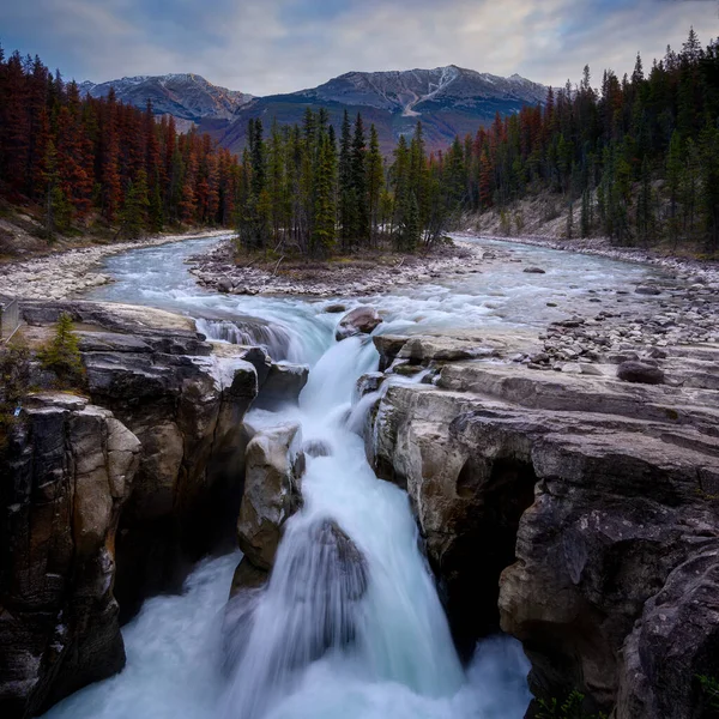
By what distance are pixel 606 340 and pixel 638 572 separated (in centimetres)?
1007

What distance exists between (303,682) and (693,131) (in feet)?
268

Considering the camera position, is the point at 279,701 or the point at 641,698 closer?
the point at 641,698

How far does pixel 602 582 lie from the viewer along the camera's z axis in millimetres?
5277

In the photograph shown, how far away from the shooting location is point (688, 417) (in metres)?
6.59

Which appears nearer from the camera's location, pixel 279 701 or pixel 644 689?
pixel 644 689

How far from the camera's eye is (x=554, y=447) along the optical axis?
20.0ft

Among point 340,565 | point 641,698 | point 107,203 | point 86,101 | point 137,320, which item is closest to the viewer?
point 641,698

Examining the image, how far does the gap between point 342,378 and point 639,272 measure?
103 feet

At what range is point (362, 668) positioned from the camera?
725cm

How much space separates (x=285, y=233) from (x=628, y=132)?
68089mm

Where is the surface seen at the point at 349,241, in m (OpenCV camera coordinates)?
(-1.00, -11.56, 45.09)

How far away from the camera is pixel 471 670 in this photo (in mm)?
7301

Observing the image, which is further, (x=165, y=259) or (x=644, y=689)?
(x=165, y=259)

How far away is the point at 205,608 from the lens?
8.40 metres

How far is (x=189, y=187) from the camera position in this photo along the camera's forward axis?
7331 centimetres

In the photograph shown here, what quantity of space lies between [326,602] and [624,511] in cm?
490

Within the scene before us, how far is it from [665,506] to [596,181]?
279 feet

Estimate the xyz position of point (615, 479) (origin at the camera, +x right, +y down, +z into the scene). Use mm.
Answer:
(3083, 1451, 5551)

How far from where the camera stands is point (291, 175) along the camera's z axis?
136ft

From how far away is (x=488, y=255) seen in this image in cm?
4944

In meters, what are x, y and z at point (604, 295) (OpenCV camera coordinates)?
(13.43, -3.51, 25.25)

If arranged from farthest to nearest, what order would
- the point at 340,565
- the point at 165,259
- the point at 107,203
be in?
the point at 107,203 > the point at 165,259 > the point at 340,565
